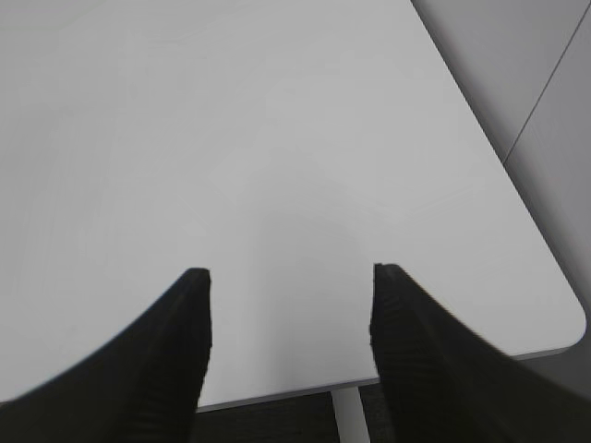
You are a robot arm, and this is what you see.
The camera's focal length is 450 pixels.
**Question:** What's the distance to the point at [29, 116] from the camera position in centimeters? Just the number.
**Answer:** 50.6

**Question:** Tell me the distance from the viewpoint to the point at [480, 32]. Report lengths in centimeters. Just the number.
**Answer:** 50.3

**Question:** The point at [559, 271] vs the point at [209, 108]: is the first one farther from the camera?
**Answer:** No

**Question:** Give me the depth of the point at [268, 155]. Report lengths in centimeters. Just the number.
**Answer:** 47.1

